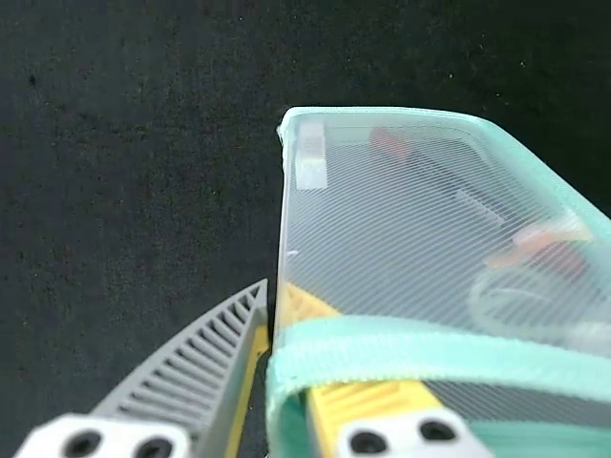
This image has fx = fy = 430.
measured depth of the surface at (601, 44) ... 27 cm
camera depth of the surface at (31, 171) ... 32 cm
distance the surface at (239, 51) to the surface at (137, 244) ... 15 cm
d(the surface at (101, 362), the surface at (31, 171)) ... 15 cm
